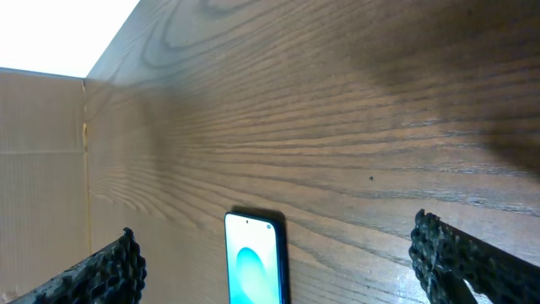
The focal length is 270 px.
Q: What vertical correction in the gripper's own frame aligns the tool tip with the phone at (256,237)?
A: It's 9 centimetres down.
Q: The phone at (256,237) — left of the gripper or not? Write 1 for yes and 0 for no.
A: 1
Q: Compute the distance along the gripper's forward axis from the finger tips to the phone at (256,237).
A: About 11 centimetres, forward only.
